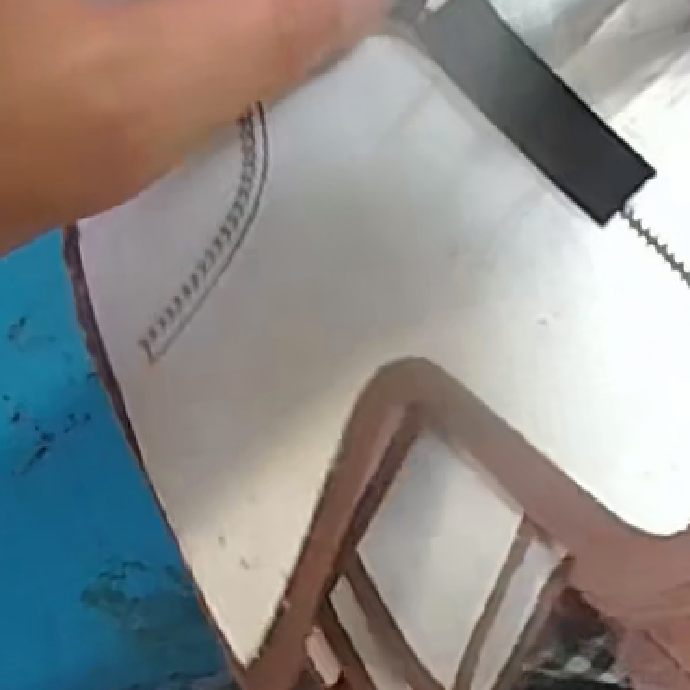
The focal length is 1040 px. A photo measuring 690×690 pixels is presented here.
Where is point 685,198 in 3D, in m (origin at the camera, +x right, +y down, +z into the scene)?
(0.055, -0.024, 0.174)

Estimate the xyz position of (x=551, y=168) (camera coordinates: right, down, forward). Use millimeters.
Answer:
(34, -29, 174)

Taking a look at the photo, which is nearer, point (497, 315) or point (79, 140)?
point (79, 140)

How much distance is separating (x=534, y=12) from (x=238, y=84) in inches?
2.45

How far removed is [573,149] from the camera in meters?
0.174

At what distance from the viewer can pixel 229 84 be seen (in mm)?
133

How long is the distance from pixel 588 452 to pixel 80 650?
4.78 inches

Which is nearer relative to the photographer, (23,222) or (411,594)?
(23,222)

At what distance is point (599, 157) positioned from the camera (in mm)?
174

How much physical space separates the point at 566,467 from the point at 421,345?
33 millimetres

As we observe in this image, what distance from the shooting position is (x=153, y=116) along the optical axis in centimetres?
12.2

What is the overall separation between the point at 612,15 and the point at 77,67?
0.319ft

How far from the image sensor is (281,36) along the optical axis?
0.460 feet

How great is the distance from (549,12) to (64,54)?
91 mm

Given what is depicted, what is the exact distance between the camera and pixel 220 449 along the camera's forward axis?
0.178 m

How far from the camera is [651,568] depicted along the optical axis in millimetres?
184

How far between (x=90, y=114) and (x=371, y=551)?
0.327 ft

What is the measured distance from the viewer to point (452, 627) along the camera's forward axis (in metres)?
0.190

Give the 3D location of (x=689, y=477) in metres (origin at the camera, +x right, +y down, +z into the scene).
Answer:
(0.058, 0.022, 0.180)

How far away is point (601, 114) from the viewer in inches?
6.84
